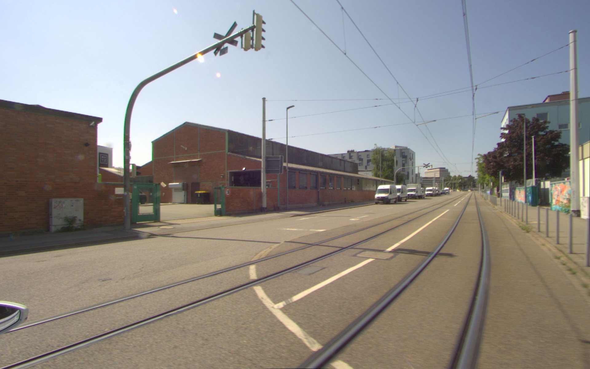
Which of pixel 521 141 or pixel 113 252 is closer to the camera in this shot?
pixel 113 252

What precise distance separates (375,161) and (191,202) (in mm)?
51240

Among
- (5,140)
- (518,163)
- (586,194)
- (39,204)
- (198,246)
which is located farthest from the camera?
(518,163)

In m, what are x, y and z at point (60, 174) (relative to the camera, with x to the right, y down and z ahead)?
(-10.36, -0.67, 13.29)

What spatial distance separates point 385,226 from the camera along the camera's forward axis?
13.7 m

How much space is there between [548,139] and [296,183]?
109 ft

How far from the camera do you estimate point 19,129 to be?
12.2m

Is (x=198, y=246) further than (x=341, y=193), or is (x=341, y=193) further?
(x=341, y=193)

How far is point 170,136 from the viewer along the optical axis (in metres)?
35.5

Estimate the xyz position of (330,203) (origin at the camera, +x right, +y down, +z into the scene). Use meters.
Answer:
(4.30, 1.53, 37.19)

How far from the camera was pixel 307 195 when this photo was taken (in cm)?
3236

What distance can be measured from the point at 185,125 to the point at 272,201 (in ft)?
49.6

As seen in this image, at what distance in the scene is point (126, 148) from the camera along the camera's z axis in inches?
550

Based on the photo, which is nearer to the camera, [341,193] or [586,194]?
[586,194]

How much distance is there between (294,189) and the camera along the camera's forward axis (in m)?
30.0

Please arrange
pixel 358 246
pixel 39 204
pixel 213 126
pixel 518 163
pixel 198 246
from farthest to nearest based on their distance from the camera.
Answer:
pixel 518 163 → pixel 213 126 → pixel 39 204 → pixel 198 246 → pixel 358 246

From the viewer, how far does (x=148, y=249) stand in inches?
360

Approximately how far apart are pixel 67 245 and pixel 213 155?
22.2 m

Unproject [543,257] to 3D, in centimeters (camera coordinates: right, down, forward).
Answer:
(590, 153, 716)

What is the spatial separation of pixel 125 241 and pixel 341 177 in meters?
32.0

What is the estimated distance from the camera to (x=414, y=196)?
59119 mm

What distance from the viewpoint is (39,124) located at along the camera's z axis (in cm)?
1271

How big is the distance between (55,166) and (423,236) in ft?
49.7
